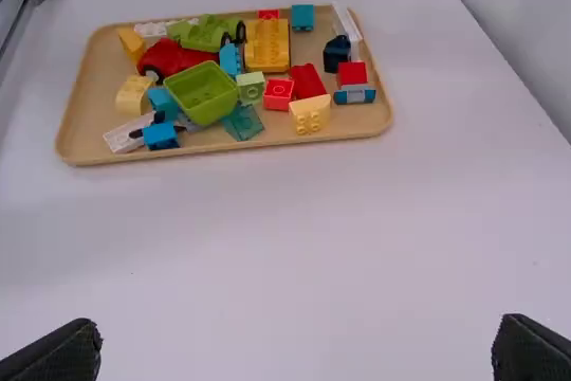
**For alignment with the red block at 309,85, what lateral step should the arm take?**
right 1.1 cm

**How far apart sideways are the gripper tips and the pale yellow block at 311,113, and in what direction?**
right 1.3 cm

**Would the gripper still be short of the red block at 309,85 after advancing 90 cm in the direction it points?
[1] No [2] Yes**
[1] No

**How far forward must the end effector still travel before its fingertips come level with the pale yellow block at 311,113?
[1] 17.3 cm [2] 78.7 cm [3] 36.9 cm**
[3] 36.9 cm

